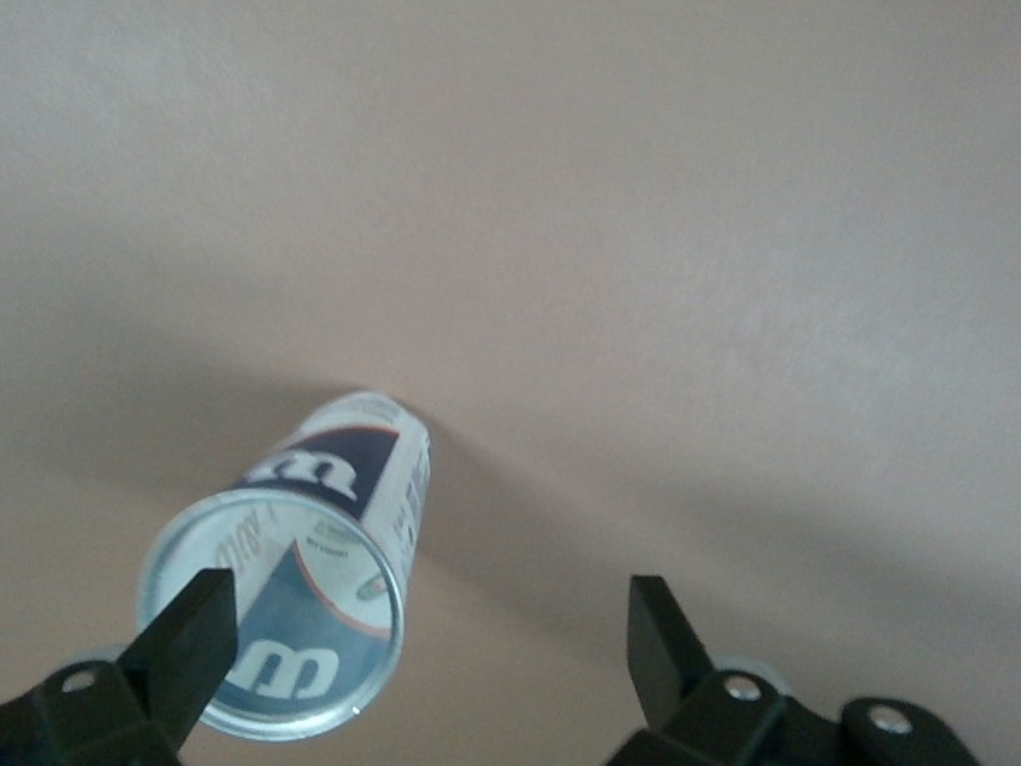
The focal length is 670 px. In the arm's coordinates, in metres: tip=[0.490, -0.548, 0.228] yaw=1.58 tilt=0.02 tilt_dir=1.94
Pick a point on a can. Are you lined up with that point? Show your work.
Can: pixel (319, 491)
Where the gripper would land: (450, 434)
Gap right in the picture ≈ -0.041 m
Gap up in the picture ≈ 0.013 m (measured parallel to the ground, though from here the point appears below the landing spot)
Picture right, in the arm's axes = (cos(yaw), sin(yaw)) = (cos(1.58), sin(1.58)) = (-0.009, 1.000)
Picture up, in the arm's axes = (-sin(yaw), cos(yaw)) = (-1.000, -0.009)
Move = gap right × picture right + gap up × picture up = -0.041 × (-0.009, 1.000) + 0.013 × (-1.000, -0.009) = (-0.013, -0.041) m
Goal = tip + move = (0.490, -0.548) + (-0.013, -0.041) = (0.477, -0.589) m
Distance to move = √((-0.013)² + (-0.041)²) = 0.043 m
Lined up (within 0.02 m)? 0.043 ≥ 0.02, so no
